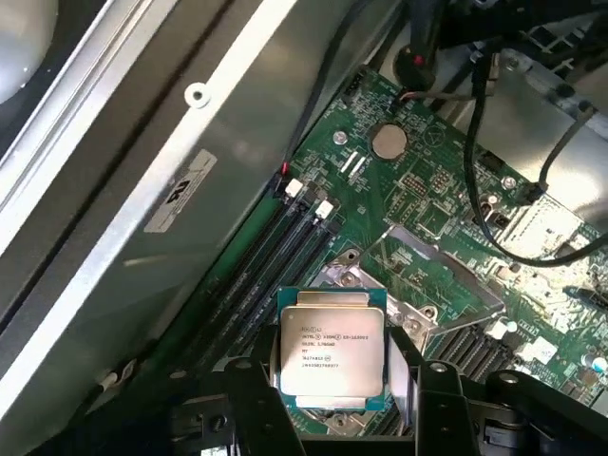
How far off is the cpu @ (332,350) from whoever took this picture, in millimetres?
137 millimetres.

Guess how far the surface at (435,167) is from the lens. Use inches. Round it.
9 inches.

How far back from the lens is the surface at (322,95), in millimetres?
203 millimetres.

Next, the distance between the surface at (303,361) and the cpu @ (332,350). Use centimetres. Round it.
1 centimetre.

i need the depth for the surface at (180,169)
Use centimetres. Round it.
7 centimetres.

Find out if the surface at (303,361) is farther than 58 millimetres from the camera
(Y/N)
Y.

